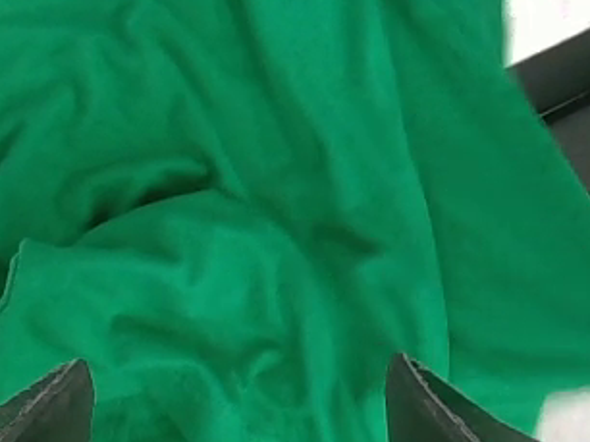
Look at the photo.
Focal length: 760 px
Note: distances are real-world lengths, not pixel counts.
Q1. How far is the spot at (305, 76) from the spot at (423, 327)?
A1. 11.2 centimetres

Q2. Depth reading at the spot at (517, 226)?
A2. 32.5 centimetres

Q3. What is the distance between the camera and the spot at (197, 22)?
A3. 28.4 centimetres

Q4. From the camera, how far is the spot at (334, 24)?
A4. 29.6 centimetres

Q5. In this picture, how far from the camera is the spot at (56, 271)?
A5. 24.3 centimetres

